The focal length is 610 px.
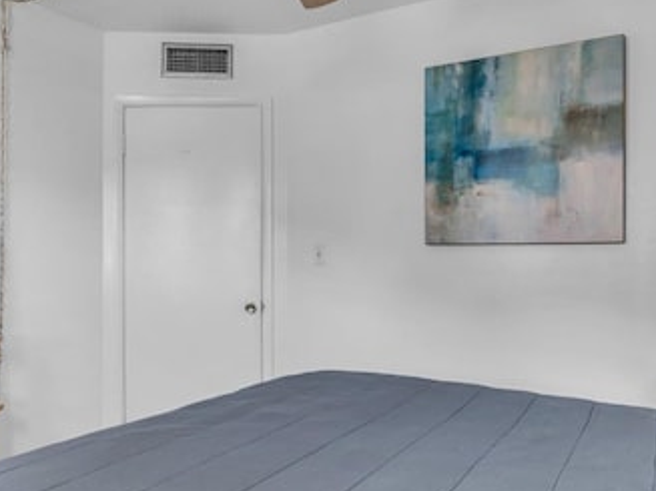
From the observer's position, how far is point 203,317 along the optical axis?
3518 millimetres

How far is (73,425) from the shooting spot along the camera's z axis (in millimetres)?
3302

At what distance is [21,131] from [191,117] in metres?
0.92

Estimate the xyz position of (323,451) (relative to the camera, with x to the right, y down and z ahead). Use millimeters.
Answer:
(-10, 421, 1238)

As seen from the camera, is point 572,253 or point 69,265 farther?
point 69,265

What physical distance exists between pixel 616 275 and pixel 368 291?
1198 mm

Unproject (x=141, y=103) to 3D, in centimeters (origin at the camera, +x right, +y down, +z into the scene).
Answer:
(-109, -82, 353)

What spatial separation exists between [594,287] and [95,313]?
260 centimetres

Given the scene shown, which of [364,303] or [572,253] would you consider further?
[364,303]

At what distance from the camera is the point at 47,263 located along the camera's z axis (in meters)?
3.18

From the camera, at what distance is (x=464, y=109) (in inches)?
118

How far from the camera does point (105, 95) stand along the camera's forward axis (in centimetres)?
352

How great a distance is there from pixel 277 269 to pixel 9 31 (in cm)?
184

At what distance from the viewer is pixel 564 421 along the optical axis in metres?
1.51

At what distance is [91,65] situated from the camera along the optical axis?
3.45 metres

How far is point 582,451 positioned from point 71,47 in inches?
126

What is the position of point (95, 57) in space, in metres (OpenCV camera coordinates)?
(-1.34, -1.08, 3.47)

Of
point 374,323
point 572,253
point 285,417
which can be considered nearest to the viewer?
point 285,417

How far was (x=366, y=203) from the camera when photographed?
331 centimetres

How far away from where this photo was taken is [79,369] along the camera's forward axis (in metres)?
3.33

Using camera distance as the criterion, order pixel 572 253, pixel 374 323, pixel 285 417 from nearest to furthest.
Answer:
pixel 285 417
pixel 572 253
pixel 374 323

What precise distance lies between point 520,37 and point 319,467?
2.40 m

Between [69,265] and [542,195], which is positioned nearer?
[542,195]
